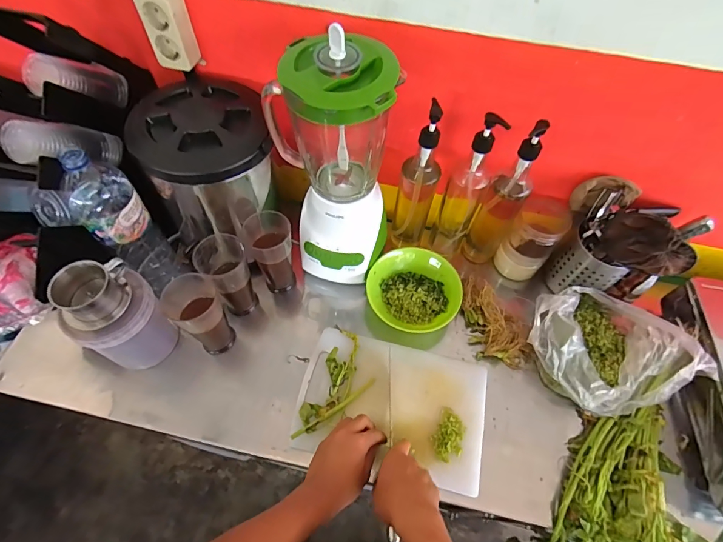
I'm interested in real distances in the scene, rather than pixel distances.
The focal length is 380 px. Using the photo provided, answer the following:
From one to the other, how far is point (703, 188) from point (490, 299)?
374mm

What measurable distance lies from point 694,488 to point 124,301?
0.92 m

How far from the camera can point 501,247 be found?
0.76 meters

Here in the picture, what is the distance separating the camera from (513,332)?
692mm

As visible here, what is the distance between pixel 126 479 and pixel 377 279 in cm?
117.7

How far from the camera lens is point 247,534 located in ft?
1.31

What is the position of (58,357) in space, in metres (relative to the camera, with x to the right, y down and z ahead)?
(-0.541, 0.155, 0.685)

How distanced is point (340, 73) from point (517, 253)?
0.46 meters

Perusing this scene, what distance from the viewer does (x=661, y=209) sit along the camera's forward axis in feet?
2.19

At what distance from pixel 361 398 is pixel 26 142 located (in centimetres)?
61.0

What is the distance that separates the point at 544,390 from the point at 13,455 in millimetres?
1612

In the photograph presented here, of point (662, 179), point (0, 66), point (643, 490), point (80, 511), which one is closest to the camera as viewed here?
point (643, 490)

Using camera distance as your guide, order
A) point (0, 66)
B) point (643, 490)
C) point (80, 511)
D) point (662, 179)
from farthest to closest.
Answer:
point (80, 511) → point (0, 66) → point (662, 179) → point (643, 490)

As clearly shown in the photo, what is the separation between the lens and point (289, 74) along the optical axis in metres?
0.46

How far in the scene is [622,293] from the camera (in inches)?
28.06

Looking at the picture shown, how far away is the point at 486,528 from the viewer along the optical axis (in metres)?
1.19

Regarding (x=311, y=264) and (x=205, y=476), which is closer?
(x=311, y=264)

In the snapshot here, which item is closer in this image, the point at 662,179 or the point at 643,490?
the point at 643,490

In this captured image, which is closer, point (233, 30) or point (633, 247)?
point (633, 247)

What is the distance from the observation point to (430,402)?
640 mm

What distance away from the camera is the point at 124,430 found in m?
1.33

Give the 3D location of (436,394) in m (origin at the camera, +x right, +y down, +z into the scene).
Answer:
(0.126, 0.208, 0.647)

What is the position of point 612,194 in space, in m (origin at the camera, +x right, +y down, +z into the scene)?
(0.418, -0.128, 0.639)
